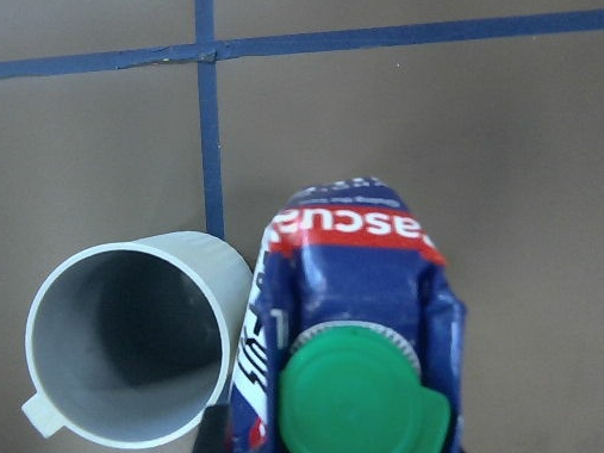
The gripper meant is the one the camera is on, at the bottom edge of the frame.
Prompt: In gripper-forward terms, how far away is the cup near <135, 323> from the tips?
Response: 14.5 centimeters more.

Prompt: How far laterally do the gripper fingers have to travel to be aligned with the cup near <135, 323>?
Response: 9.0 centimeters to the left to line up with the cup near <135, 323>.

